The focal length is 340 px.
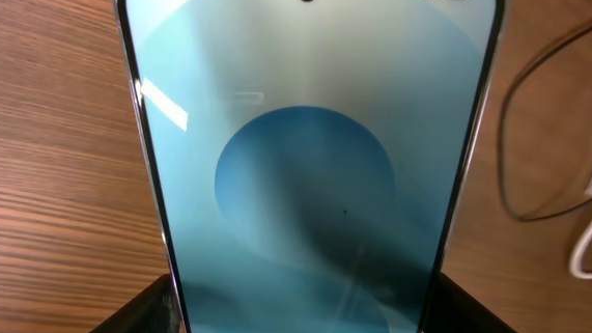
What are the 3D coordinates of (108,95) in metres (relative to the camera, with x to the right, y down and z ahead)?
(-0.118, -0.044, 0.213)

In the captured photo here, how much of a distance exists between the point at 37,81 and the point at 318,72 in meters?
0.207

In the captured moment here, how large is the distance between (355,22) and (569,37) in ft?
1.089

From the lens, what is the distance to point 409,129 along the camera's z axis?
0.240ft

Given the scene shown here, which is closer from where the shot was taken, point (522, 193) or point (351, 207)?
point (351, 207)

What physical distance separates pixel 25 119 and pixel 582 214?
1.815 feet

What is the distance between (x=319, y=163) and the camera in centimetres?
7.6

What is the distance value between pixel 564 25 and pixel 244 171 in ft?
1.116

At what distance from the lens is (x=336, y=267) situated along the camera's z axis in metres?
0.087

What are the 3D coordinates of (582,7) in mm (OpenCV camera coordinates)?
(242, -134, 280)

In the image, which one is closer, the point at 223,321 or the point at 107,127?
the point at 223,321

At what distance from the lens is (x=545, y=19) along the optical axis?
0.275m

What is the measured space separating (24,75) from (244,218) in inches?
7.76

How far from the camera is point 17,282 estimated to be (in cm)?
24.6

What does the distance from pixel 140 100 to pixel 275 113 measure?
0.091 feet

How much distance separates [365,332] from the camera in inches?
3.77

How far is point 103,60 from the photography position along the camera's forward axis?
0.672 feet

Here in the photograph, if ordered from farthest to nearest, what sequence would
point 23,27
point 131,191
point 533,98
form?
point 533,98
point 131,191
point 23,27

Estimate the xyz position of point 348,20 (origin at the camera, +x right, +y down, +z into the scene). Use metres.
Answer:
(0.010, -0.028, 0.064)

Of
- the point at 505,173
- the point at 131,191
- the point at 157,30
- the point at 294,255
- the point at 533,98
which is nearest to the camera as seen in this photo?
the point at 157,30

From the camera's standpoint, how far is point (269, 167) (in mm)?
76

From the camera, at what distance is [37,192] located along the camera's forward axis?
8.83 inches

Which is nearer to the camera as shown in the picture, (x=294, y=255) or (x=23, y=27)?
(x=294, y=255)
